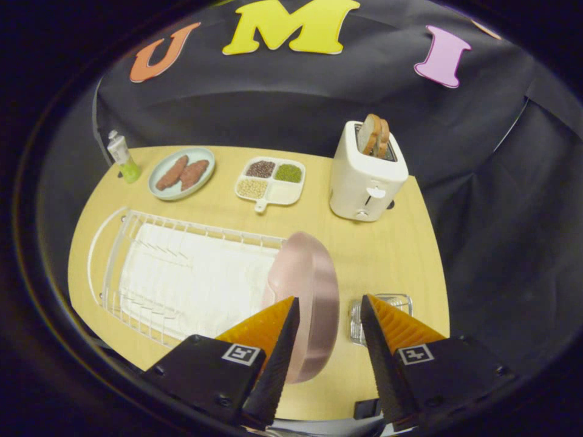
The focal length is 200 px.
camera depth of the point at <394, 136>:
21.5 in
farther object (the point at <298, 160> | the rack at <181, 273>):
the point at <298, 160>
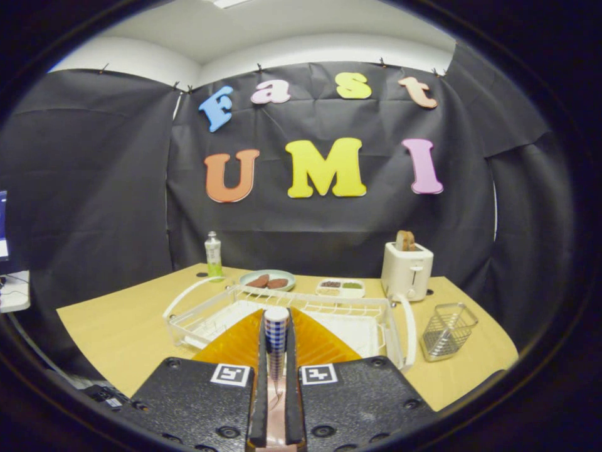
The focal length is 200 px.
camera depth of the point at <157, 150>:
31.3 in
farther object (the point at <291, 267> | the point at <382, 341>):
the point at <291, 267>
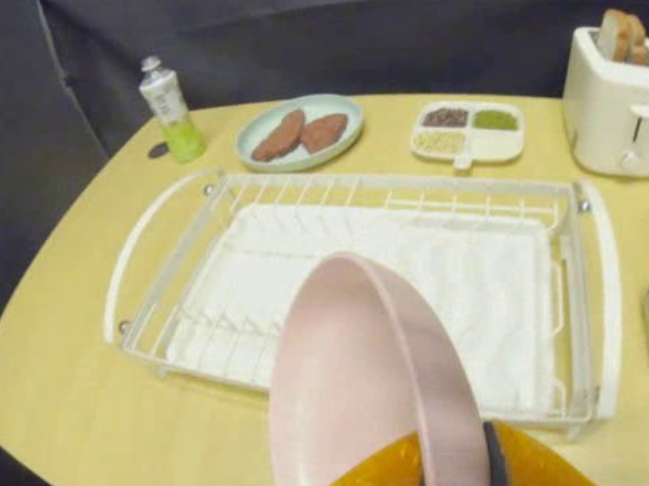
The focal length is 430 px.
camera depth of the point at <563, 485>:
3.3 in
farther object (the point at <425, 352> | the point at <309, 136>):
the point at <309, 136>
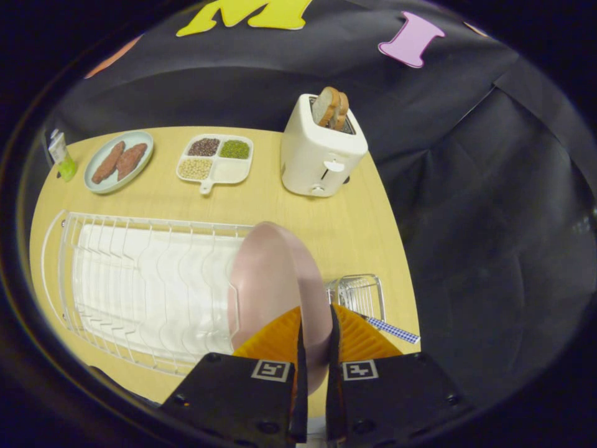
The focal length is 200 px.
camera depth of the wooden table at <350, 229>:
17.1 in
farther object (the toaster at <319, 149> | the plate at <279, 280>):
the toaster
